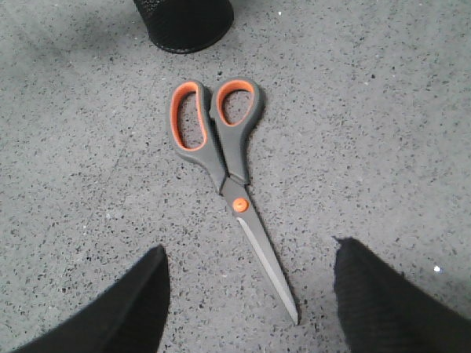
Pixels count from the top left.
Q: Left/right offset of the scissors with respect to the end effector? Answer in cm. No need to be exact.
A: 2 cm to the left
Q: Give the vertical distance between the gripper's pointing direction and the bin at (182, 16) in the hand-mounted camera view. Answer in cm. No need to be exact.
A: 8 cm up
Q: how far ahead of the gripper tips is the scissors along its axis
Answer in cm. No need to be exact.
A: approx. 15 cm
